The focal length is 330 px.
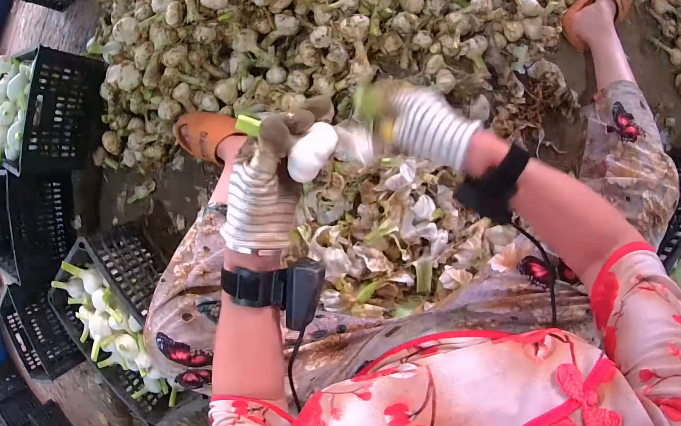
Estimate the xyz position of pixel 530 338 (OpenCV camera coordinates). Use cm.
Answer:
(14.2, 9.9, 20.4)

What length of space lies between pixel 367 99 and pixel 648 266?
0.329 metres

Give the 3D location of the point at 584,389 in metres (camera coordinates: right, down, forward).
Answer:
(0.151, 0.116, 0.139)

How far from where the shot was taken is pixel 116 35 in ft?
1.528

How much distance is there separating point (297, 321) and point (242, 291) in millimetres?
61

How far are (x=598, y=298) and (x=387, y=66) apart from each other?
0.538 metres

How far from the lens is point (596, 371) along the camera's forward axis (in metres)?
0.142

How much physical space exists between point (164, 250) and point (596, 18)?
1095mm

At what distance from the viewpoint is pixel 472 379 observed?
19.6 cm

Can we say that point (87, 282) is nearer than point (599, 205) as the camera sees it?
No

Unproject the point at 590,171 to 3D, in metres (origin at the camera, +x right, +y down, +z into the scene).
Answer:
(0.373, -0.058, 0.377)

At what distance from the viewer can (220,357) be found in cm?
29.3

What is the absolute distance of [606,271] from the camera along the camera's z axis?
8.15 inches

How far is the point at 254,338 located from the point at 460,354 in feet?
0.625

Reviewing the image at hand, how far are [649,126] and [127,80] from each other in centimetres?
93.2

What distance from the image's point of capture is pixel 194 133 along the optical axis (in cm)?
60.7

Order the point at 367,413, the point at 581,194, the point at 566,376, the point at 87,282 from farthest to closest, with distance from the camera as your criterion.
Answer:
1. the point at 87,282
2. the point at 581,194
3. the point at 367,413
4. the point at 566,376

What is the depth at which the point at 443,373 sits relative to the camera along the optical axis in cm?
21.3

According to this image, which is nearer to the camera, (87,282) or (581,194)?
(581,194)

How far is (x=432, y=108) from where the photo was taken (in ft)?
0.981

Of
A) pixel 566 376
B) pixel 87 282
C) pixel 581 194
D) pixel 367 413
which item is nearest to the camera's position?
pixel 566 376

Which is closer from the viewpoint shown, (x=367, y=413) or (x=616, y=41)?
(x=367, y=413)

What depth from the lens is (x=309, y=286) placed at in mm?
295
